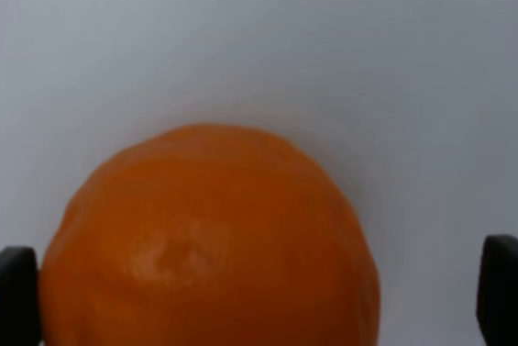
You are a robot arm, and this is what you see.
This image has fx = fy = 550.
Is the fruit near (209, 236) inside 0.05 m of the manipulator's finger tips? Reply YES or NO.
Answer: YES
